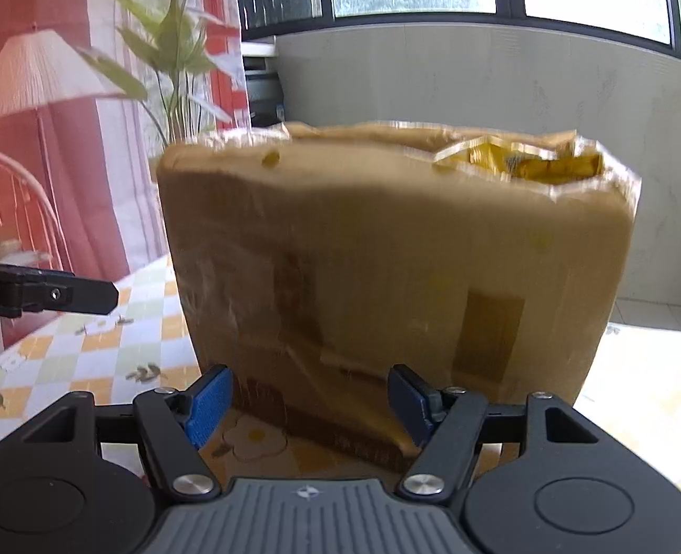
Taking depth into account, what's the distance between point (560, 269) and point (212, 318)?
about 0.231 m
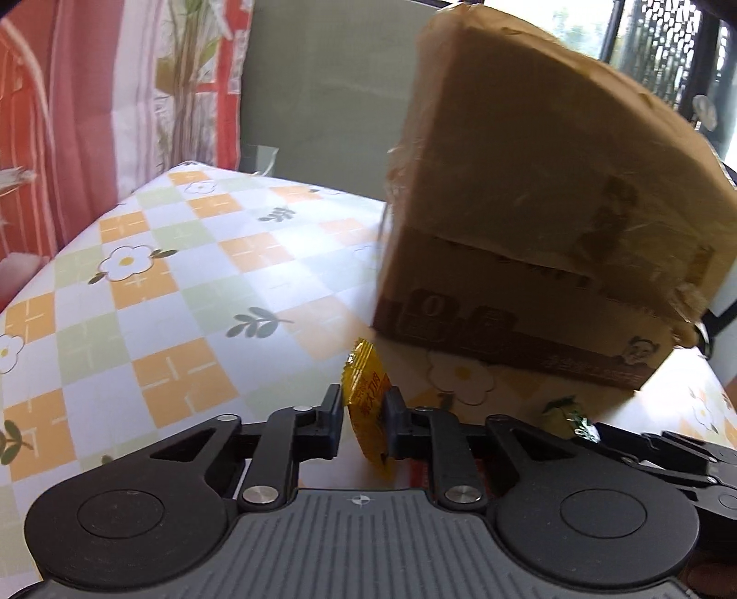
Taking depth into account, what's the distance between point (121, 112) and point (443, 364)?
about 0.471 m
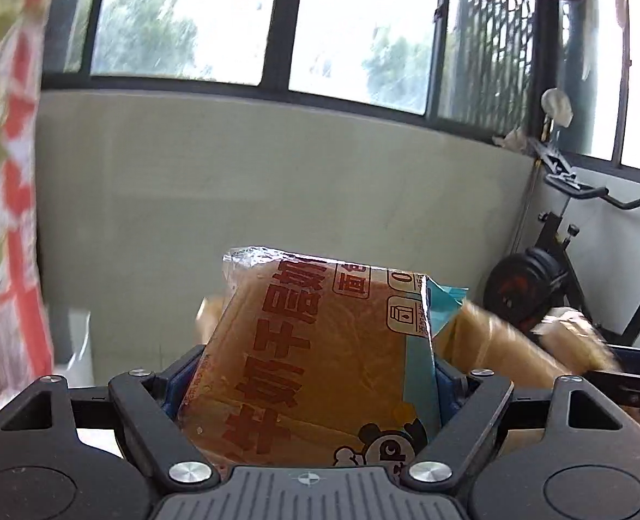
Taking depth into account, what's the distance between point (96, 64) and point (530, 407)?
about 1.608 m
